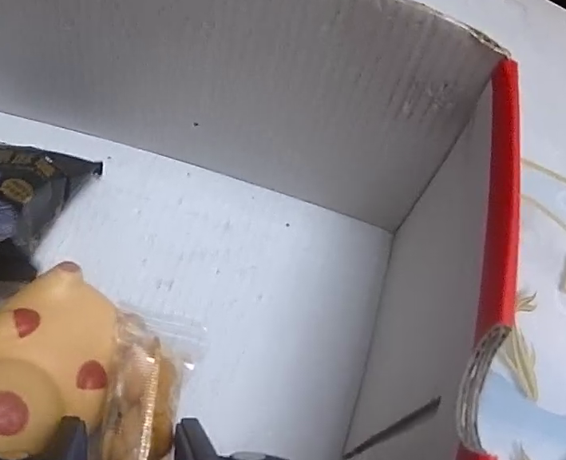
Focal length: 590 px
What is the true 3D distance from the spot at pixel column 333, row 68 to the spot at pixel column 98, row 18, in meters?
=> 0.084 m.
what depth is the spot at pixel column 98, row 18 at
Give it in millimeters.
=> 198 mm.
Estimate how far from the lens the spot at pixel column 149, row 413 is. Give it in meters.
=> 0.141 m.
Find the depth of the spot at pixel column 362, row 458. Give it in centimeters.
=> 18.0 cm.
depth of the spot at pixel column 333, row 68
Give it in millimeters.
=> 194 mm.
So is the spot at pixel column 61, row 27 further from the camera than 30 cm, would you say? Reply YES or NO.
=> NO.
